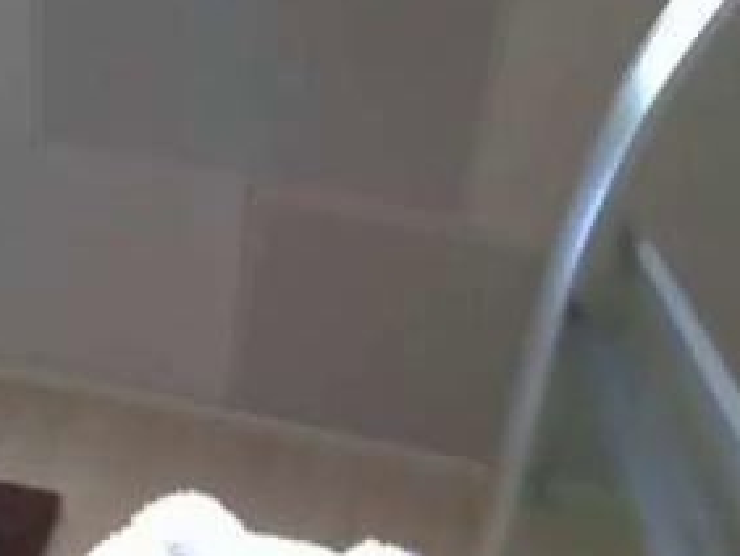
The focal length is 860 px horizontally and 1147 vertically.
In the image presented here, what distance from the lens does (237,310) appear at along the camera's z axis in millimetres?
1299

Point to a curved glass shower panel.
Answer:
[709, 255]

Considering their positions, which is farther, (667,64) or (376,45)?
(376,45)

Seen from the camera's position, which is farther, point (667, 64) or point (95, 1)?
point (95, 1)

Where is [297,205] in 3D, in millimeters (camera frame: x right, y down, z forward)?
(-109, -77, 1253)

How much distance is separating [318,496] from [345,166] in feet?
1.182

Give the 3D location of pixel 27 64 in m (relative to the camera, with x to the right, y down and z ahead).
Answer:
(-0.476, -0.224, 1.164)

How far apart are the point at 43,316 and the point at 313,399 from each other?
0.435m

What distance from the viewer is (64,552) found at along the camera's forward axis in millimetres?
1044

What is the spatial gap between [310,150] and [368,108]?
3.55 inches

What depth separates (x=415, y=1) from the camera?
116.6 cm

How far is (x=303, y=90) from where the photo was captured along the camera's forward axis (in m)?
1.203

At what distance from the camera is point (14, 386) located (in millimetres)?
1292

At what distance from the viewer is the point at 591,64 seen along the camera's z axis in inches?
46.90

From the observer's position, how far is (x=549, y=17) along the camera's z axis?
1172mm

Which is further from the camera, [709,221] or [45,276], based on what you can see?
[45,276]

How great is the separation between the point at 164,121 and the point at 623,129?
25.56 inches

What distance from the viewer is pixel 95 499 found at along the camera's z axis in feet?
3.738
